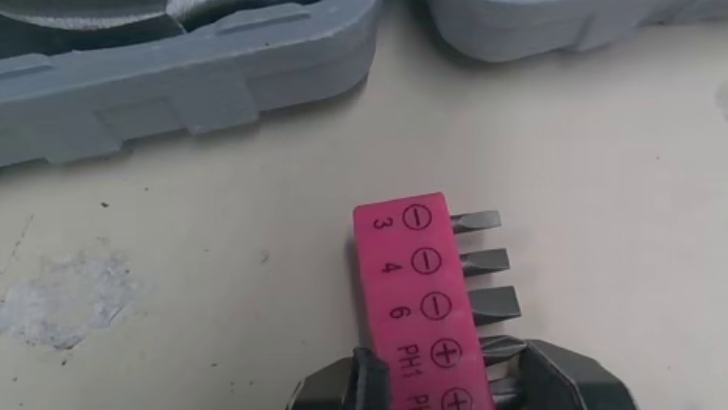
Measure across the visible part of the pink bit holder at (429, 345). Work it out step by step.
True size ≈ 1.5 cm
Opposite edges: (380, 356), (477, 336)
Size in the image = √((477 − 380)² + (356 − 336)²) = 99 px
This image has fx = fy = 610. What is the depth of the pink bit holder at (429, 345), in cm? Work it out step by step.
Distance from the camera = focal length × true size / size in the image = 610 × 1.5 / 99 = 9.2 cm
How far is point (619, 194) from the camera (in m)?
0.11
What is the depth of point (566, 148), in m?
0.12
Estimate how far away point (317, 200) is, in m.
0.11
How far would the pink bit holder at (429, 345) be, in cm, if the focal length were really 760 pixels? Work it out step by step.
Distance from the camera = focal length × true size / size in the image = 760 × 1.5 / 99 = 11.5 cm
